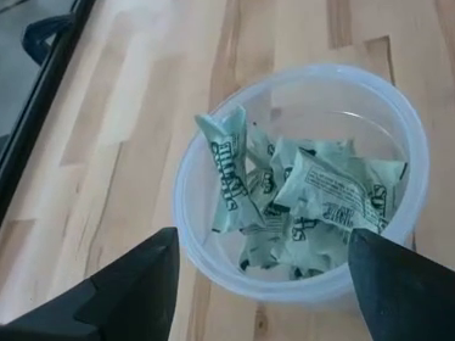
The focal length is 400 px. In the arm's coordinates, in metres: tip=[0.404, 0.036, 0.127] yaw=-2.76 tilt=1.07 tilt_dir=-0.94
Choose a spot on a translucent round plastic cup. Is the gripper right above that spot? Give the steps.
Translucent round plastic cup: pixel (319, 101)
Spot straight below the gripper: (299, 287)
Error right in the image ≈ 0.018 m
Error up in the image ≈ 0.086 m
Image right, in the arm's axes = (cos(yaw), sin(yaw)) = (cos(-2.76), sin(-2.76)) = (-0.928, -0.372)
Image up, in the arm's axes = (-sin(yaw), cos(yaw)) = (0.372, -0.928)
Move = error right × image right + error up × image up = 0.018 × (-0.928, -0.372) + 0.086 × (0.372, -0.928) = (0.015, -0.087) m
Goal = tip + move = (0.404, 0.036) + (0.015, -0.087) = (0.419, -0.051) m
Length of the move = √(0.015² + (-0.087)²) = 0.088 m
Lined up (within 0.02 m)? 0.088 ≥ 0.02, so no
